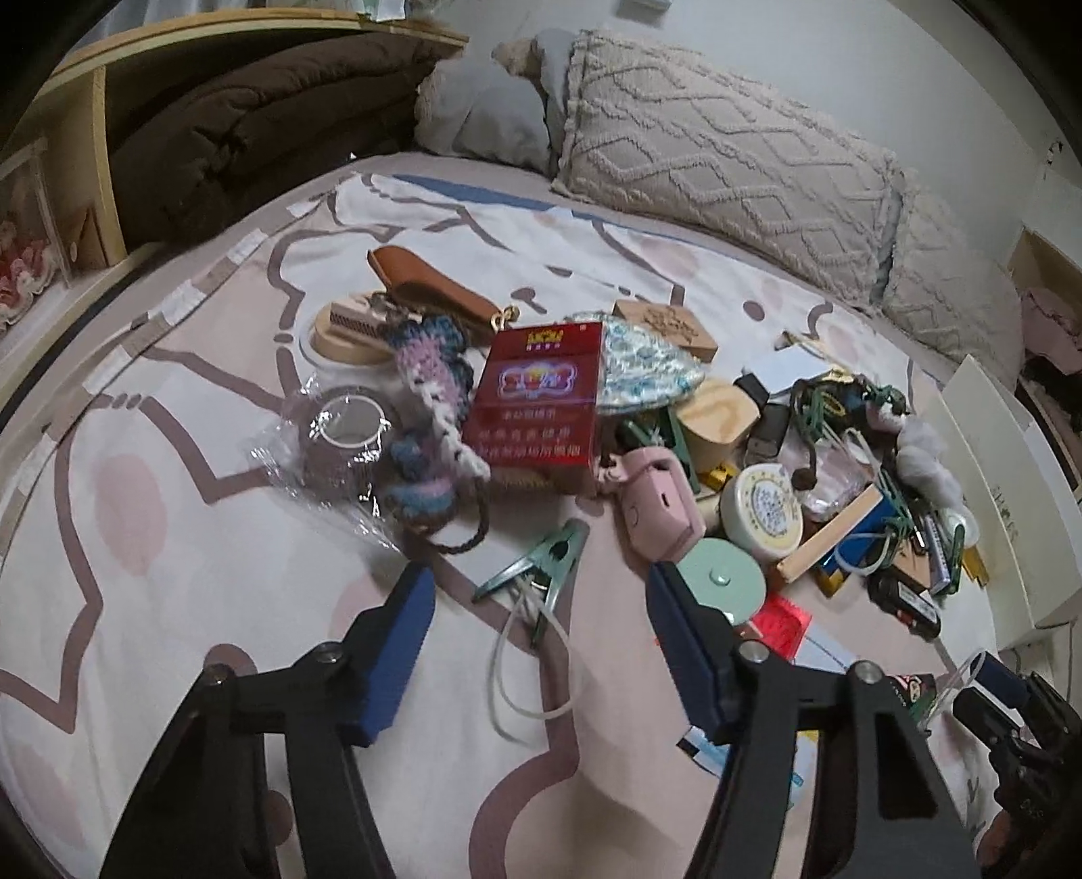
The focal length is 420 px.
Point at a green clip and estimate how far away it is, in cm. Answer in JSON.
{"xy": [546, 566], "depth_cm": 16.1}
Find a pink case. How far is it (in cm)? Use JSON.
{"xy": [663, 520], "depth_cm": 16.6}
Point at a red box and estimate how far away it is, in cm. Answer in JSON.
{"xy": [535, 401], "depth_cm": 17.1}
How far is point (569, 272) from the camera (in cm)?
33.5
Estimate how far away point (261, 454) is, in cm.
15.3
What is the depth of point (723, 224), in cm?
57.2
